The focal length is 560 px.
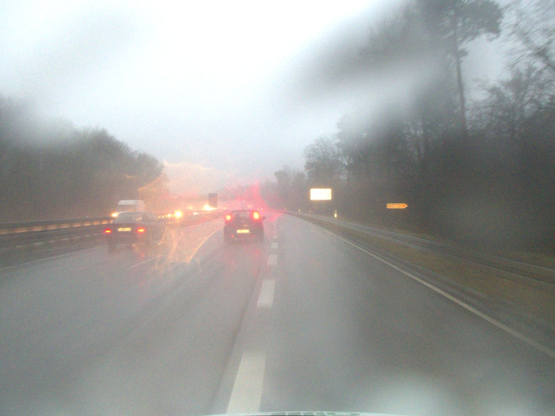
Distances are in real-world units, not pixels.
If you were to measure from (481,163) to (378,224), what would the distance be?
1536 centimetres

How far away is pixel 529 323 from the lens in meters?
7.74

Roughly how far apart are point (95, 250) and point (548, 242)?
1629 centimetres

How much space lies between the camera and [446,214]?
31225 mm

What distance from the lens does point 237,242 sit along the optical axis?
73.2 feet

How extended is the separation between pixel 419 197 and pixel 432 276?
3002 cm

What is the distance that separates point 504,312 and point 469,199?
21.5 meters

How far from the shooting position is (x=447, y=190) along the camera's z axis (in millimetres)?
31639

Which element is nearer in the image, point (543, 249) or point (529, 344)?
point (529, 344)

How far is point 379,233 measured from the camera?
43034 millimetres

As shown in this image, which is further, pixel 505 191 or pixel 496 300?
pixel 505 191

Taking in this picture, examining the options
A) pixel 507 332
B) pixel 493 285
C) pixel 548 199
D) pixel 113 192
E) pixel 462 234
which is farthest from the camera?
pixel 462 234

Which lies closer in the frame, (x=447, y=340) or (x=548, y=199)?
(x=447, y=340)

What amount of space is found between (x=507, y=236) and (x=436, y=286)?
47.1 ft

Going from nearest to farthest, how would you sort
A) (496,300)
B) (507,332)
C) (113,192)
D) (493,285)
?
1. (507,332)
2. (496,300)
3. (493,285)
4. (113,192)

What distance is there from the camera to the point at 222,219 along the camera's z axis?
879 inches

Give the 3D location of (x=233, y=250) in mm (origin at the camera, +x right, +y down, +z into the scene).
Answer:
(-1744, 1599, 22321)

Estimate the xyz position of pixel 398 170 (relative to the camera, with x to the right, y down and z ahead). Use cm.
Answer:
(923, -274, 4279)

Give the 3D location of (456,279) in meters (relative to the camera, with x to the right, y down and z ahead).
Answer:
(3.75, 1.42, 11.68)

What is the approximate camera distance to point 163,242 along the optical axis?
66.8ft

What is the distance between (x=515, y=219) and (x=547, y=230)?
339 cm

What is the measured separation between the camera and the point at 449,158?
99.3ft

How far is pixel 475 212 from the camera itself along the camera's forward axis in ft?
91.2
